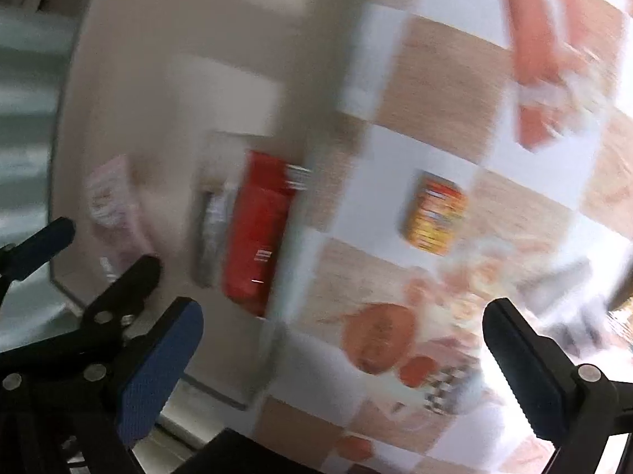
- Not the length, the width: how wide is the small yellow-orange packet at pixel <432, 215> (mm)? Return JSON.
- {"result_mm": 21}
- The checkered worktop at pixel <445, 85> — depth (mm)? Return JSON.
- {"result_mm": 141}
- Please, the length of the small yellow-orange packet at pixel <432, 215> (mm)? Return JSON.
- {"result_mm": 33}
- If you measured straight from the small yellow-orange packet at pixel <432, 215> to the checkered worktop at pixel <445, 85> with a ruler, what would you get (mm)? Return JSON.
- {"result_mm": 59}
